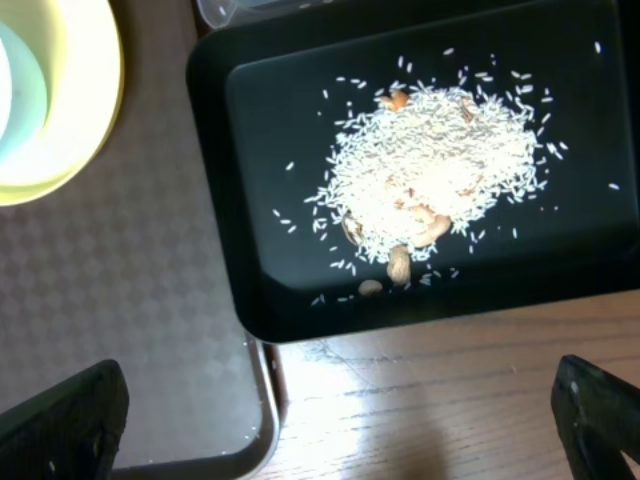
1. Please say whether the black tray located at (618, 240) lies to the right of the robot's hand. (Y/N)
Y
2. how far ahead along the gripper direction is the black tray
18.1 cm
